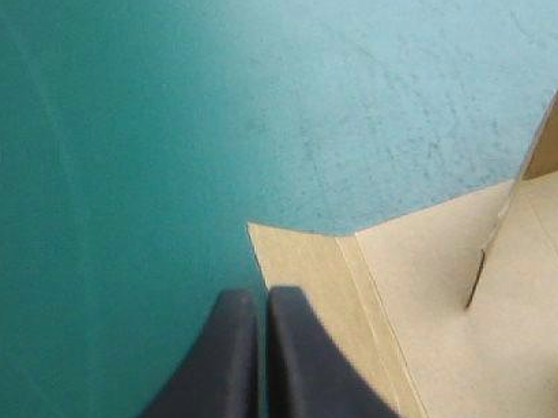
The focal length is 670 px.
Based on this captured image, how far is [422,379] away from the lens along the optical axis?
0.342m

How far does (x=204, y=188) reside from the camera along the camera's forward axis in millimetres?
422

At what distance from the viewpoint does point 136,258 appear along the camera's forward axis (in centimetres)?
41.2

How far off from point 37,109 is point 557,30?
1.135 ft

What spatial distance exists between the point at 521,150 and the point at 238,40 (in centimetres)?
19.6

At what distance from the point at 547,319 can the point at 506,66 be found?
0.167 metres

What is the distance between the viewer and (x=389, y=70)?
43.6cm

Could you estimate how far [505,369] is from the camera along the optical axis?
1.119ft

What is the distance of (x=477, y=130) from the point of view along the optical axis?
16.41 inches

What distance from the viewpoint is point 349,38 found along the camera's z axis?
446 mm

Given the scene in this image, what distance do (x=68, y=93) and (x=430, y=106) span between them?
24.1cm

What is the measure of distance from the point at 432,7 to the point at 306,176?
5.79 inches

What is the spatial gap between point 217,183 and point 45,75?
0.149m

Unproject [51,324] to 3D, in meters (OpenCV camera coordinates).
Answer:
(-0.136, 0.069, 0.403)

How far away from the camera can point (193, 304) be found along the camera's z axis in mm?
400

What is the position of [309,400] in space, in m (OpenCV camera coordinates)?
(0.004, 0.023, 0.083)

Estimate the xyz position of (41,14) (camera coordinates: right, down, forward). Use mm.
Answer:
(-172, -142, 476)

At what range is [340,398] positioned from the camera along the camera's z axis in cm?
8.3
